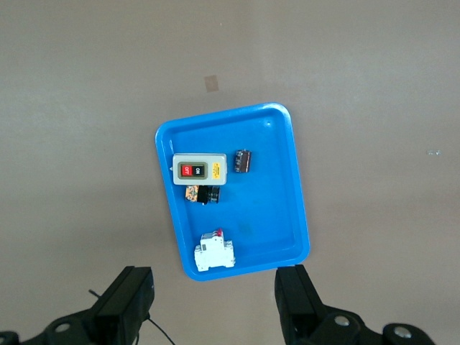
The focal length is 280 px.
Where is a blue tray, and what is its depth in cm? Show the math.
Position in the image: (259, 211)
Endpoints: (219, 112), (249, 272)
Span in pixels = sqrt((249 - 219)**2 + (272 - 112)**2) = 163 px
Actual span ~ 32.8 cm
Distance from the camera = focal length * actual span / span in pixels = 280 * 32.8 / 163 = 56.3 cm
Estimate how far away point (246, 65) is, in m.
0.540
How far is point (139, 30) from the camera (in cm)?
52.6
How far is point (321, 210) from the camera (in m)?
0.587
